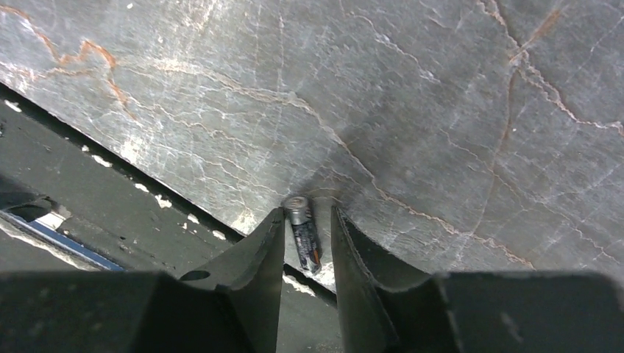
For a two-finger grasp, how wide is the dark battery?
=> 1.1 cm
